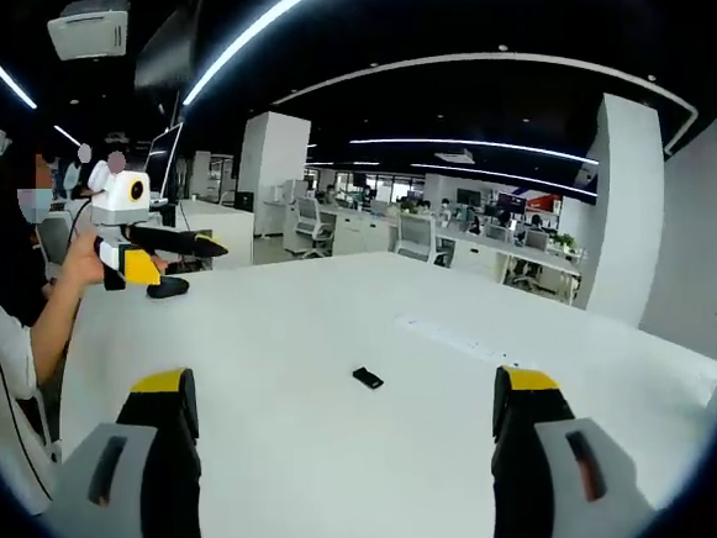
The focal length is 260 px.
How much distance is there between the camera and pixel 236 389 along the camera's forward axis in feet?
0.861

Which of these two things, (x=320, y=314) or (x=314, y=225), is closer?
(x=320, y=314)

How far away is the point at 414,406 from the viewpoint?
28.1 centimetres

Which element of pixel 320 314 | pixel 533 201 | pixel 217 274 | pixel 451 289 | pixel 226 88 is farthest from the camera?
pixel 533 201

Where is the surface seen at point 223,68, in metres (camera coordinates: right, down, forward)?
(-2.004, -3.037, 2.653)

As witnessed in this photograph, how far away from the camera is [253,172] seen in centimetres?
439.3

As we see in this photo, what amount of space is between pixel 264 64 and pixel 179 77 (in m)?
1.419

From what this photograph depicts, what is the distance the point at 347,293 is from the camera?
629mm

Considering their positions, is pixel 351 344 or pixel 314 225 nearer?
pixel 351 344

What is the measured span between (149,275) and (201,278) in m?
0.477

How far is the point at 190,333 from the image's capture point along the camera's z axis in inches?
13.52

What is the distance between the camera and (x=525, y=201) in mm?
4227

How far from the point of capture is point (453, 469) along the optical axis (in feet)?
0.614

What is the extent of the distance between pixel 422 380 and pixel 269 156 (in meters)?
4.944

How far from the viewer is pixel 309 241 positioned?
3.678 meters

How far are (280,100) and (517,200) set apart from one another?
494.4cm

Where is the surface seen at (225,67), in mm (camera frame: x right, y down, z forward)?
(-1966, -3027, 2624)

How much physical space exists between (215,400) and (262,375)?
75 millimetres

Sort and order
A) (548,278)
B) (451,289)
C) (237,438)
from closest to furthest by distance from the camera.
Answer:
(237,438) < (451,289) < (548,278)

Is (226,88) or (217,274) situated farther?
(226,88)

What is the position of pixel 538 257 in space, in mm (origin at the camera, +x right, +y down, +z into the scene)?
(1865, -107, 2217)

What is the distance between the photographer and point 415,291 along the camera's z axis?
0.704 metres

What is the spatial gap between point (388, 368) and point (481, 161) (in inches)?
220.49
